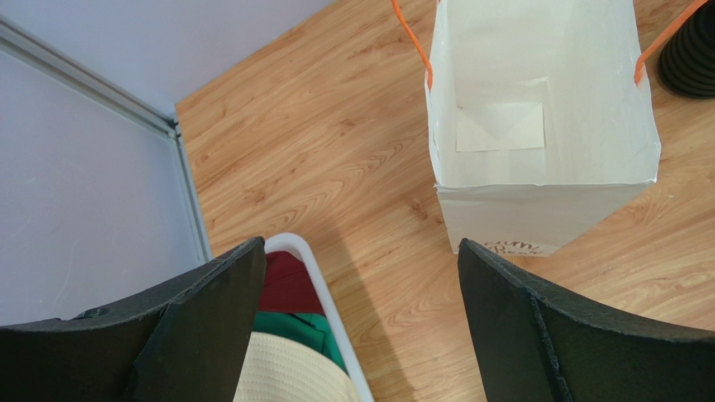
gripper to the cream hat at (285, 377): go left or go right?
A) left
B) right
A) left

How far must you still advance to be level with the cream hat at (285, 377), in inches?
0.4 inches.

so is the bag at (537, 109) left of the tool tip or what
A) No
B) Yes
A) No

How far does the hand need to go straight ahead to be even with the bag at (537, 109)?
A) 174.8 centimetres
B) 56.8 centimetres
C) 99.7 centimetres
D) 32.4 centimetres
D) 32.4 centimetres

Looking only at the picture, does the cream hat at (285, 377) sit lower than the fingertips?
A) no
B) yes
B) yes

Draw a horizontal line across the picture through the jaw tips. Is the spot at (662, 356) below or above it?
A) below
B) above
A) below

